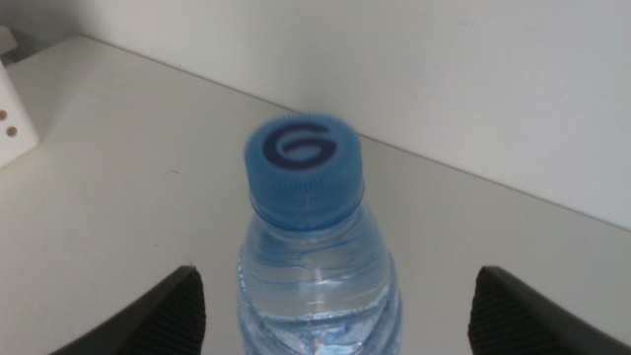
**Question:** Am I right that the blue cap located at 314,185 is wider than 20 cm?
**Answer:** Nope.

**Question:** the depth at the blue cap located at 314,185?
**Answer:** 36.6 cm.

